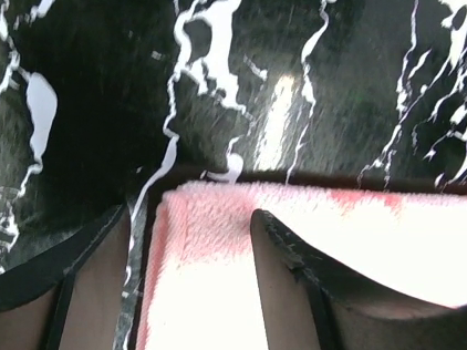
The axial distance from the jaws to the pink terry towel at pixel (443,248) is 1.6cm.
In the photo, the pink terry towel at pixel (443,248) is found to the right of the gripper.
